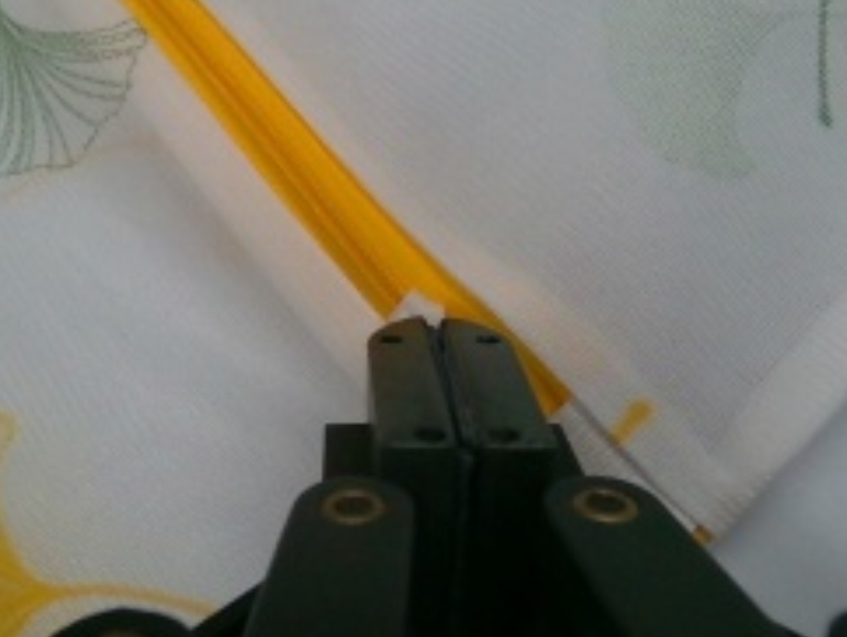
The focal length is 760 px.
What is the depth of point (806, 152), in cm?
12.8
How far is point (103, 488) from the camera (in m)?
0.126
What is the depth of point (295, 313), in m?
0.131
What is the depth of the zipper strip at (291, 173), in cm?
14.1
